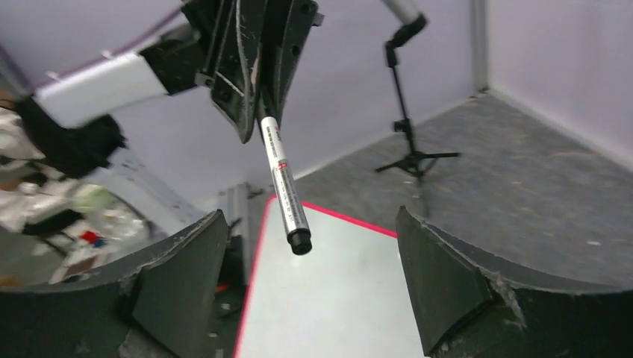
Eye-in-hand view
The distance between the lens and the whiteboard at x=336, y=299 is 38.7 cm.
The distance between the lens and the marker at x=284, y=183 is 16.2 cm.
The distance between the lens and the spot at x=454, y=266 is 8.2 cm.
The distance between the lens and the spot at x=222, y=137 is 85.3 cm.
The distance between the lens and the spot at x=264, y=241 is 48.1 cm.
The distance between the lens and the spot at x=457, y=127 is 78.6 cm.
